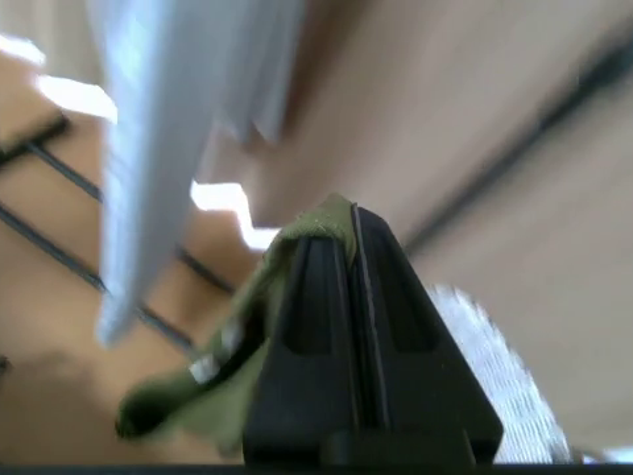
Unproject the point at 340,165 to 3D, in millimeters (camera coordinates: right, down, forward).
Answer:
(44, -129, 766)

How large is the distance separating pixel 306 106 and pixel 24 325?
604mm

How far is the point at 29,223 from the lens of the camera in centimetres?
76.6

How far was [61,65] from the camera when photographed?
824mm

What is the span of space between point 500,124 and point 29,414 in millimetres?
840

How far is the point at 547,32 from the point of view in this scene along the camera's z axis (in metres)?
0.509

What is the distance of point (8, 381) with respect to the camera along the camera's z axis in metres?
0.667

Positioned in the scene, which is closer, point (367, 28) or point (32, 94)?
point (367, 28)

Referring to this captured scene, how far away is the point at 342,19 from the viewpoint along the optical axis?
587 millimetres

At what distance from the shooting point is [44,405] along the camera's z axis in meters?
0.680

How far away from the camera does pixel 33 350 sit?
2.319 ft

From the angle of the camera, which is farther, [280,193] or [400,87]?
[280,193]

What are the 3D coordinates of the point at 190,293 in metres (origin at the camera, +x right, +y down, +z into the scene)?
(-0.239, 0.106, 0.809)

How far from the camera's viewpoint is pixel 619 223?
64.4 cm

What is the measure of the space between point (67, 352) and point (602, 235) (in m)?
0.904

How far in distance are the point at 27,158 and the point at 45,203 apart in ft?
0.350

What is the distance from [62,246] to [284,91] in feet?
1.615

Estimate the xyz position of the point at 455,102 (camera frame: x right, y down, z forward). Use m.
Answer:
(0.198, -0.192, 0.608)

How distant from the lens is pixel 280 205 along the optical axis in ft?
2.941

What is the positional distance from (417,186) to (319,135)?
0.189 meters
